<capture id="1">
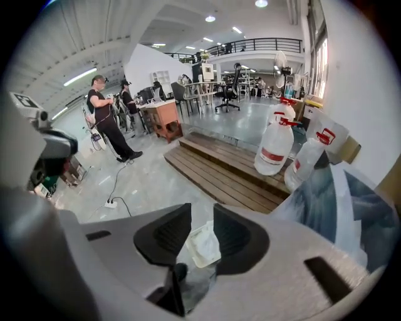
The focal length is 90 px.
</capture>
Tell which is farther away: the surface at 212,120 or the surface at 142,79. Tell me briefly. The surface at 142,79.
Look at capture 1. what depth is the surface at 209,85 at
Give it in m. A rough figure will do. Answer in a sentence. The surface at 209,85 sits about 2.4 meters away.
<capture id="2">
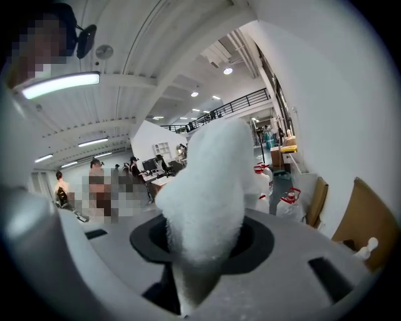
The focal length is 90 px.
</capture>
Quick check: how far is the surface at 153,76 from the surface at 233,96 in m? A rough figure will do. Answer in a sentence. The distance is about 6.0 meters.
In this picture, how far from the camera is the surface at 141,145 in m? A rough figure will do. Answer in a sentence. The camera is 4.8 meters from the surface at 141,145.
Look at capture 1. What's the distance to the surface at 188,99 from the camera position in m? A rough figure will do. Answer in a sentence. It's 2.0 meters away.
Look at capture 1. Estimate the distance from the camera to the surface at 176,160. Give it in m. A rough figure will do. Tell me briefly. Maybe 1.3 meters.
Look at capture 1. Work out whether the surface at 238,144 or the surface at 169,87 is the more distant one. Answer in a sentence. The surface at 169,87 is more distant.
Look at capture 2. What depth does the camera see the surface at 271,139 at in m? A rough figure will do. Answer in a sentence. It's roughly 4.2 meters from the lens.
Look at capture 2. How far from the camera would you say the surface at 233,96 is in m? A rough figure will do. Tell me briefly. 5.8 meters.
